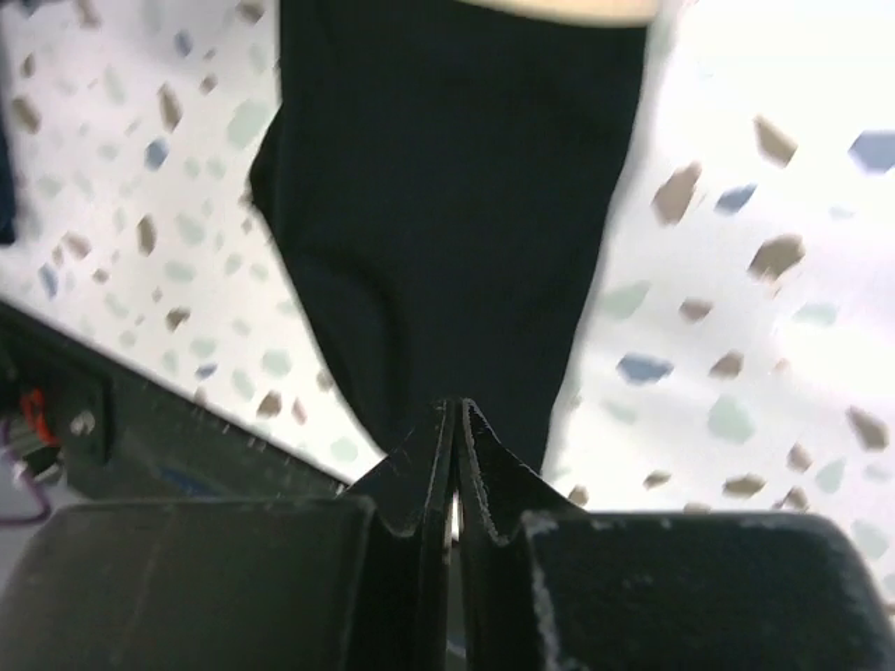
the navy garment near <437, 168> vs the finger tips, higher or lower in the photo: higher
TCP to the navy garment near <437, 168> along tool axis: 11.0 centimeters
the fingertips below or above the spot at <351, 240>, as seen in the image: below
